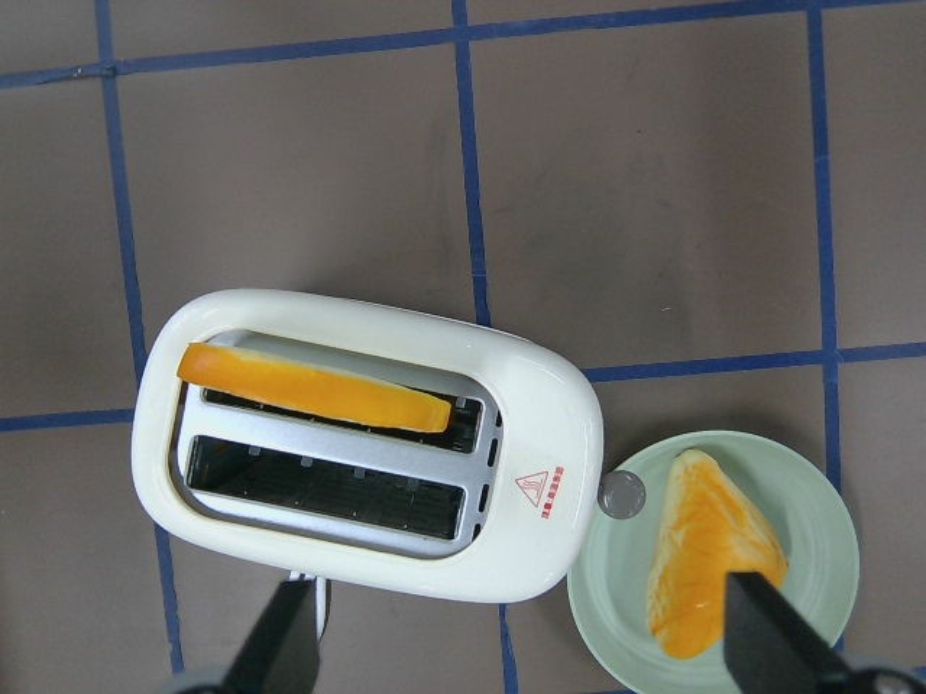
Question: Ignoring left-right and up-down, how far ahead of the fingers along the gripper's pointing direction is the toaster at (473, 509)? Use millimetres. Reply in plain English.
Answer: Still 155 mm.

Question: Sideways adjustment for the toaster at (473, 509)? Use millimetres. Reply in plain English.
Answer: 9 mm left, approximately.

